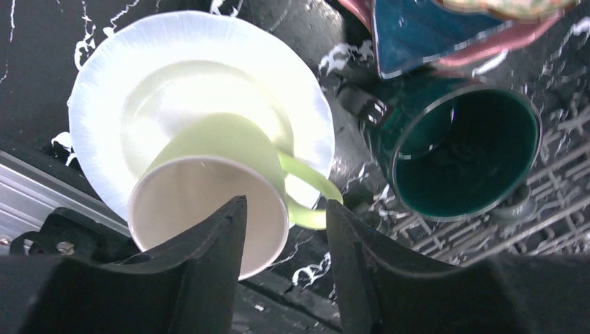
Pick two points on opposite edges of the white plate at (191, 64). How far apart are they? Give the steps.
True size ≈ 16.9 cm
Edge pixels: (70, 132), (316, 80)
Size in pixels = √((316 − 70)² + (132 − 80)²) = 251 px
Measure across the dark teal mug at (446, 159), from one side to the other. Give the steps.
True size ≈ 9.5 cm
Edge pixels: (433, 72), (455, 220)
Size in pixels = √((455 − 433)² + (220 − 72)²) = 150 px
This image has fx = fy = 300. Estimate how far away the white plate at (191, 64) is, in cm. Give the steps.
Depth = focal length × true size ÷ size in pixels = 300 × 16.9 ÷ 251 = 20.2 cm
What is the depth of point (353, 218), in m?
0.11
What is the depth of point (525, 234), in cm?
31.8
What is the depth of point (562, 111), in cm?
25.5
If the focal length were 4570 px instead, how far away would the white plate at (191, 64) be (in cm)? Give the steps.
Depth = focal length × true size ÷ size in pixels = 4570 × 16.9 ÷ 251 = 307.7 cm
